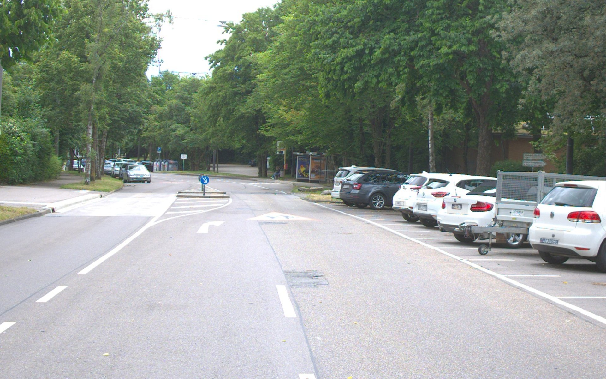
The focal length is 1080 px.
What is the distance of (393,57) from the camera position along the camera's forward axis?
37084 mm

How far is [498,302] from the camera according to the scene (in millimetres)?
12922

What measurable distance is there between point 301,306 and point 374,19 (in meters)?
28.3

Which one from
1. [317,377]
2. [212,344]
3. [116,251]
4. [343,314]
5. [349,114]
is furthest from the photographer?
[349,114]

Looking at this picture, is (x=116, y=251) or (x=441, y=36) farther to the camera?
(x=441, y=36)

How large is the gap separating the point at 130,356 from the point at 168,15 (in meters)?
66.2

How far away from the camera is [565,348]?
31.3 ft

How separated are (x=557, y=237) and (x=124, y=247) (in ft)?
25.2

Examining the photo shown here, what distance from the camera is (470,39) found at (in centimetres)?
3557

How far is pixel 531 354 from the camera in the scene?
9.24 metres

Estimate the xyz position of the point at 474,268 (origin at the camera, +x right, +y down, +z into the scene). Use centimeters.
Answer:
(276, 131, 1713)

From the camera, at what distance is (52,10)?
2843 cm

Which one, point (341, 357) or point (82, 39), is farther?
point (82, 39)

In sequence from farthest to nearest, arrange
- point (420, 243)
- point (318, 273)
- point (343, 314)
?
point (420, 243)
point (318, 273)
point (343, 314)

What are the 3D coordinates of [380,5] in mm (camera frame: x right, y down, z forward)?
(2772, -6197, 37535)

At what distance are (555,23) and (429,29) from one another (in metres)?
11.4

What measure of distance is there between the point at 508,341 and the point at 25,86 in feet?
186

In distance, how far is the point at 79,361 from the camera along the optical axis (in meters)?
8.54

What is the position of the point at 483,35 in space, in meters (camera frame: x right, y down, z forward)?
(6.09, -4.97, 36.01)

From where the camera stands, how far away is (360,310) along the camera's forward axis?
11666 mm

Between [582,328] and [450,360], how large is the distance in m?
2.55

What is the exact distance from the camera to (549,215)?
59.4ft

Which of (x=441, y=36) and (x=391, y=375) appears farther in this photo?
(x=441, y=36)
